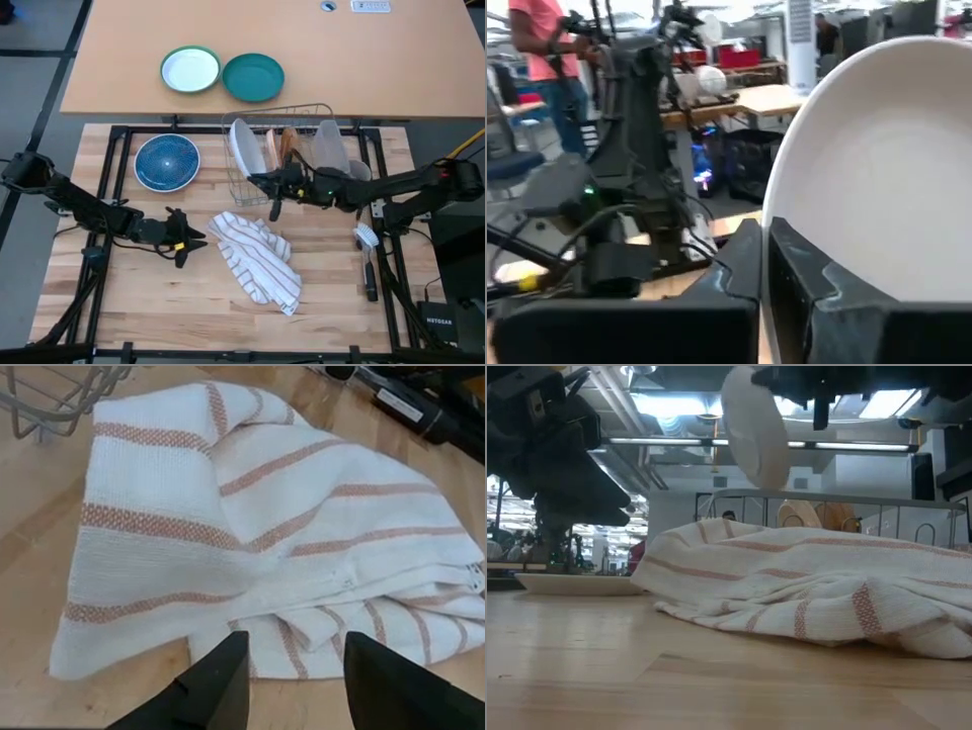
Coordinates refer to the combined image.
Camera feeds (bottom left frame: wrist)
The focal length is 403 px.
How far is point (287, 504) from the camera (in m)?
0.18
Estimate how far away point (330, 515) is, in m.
0.22
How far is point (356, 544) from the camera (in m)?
0.25
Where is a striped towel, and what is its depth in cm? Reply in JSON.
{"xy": [248, 524], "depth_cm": 17.8}
